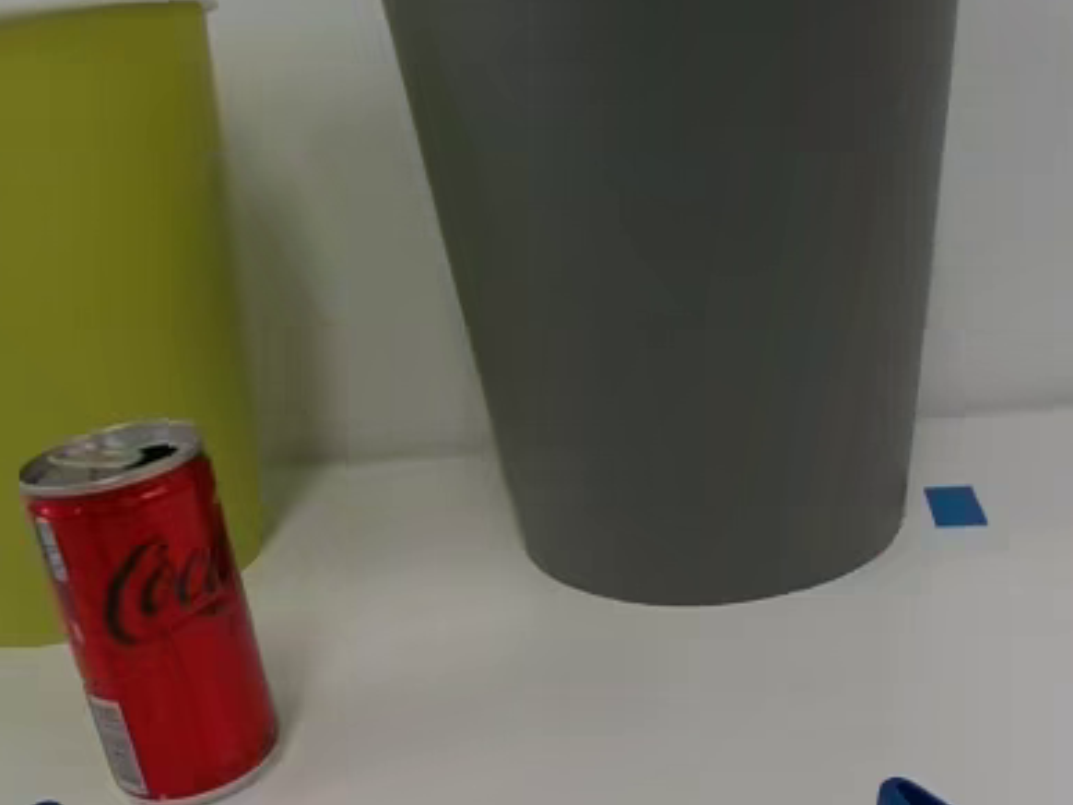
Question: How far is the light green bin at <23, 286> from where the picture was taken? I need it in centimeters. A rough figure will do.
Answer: 38

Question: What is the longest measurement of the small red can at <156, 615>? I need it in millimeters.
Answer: 112

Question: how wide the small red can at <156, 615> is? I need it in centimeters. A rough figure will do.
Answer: 5

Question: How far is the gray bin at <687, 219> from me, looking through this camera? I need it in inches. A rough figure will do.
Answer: 13

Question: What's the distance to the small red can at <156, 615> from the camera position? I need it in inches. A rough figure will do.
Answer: 12

